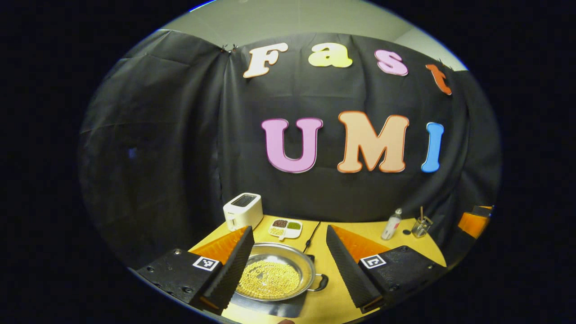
**Depth of the point at <367, 223> from the viewer?**
68.4 cm.

**Depth of the point at <258, 270> from the viewer?**
34.9 cm.

**Depth of the point at <168, 137> from the viewer?**
49.9 cm.

**Depth of the point at <360, 119> from the viewer?**
59.3 cm.

